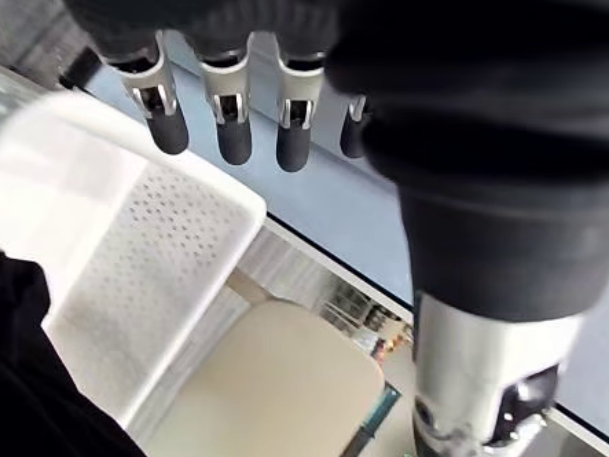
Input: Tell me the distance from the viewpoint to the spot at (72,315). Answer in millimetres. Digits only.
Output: 381
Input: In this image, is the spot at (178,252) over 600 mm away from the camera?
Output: no
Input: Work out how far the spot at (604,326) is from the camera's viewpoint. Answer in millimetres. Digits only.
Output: 447
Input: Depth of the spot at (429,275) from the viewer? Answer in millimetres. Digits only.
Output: 77
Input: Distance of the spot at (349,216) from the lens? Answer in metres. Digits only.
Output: 0.518
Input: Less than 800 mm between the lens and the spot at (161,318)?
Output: yes
